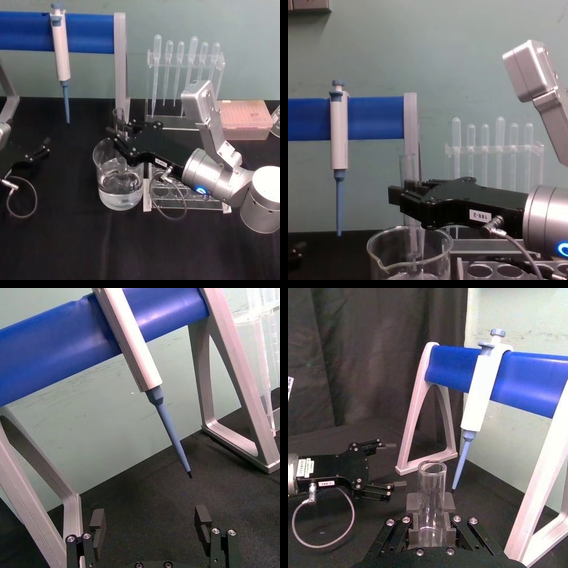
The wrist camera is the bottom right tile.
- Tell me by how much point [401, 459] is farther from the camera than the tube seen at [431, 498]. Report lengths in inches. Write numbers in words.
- fifteen inches
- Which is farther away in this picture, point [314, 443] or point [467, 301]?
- point [467, 301]
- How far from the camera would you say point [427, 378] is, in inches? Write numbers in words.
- eighteen inches
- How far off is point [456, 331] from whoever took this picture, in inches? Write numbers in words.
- thirty-two inches
